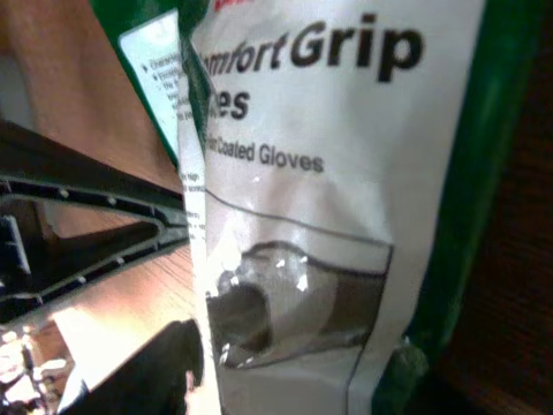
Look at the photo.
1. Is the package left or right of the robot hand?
right
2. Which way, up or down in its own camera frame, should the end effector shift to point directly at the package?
up
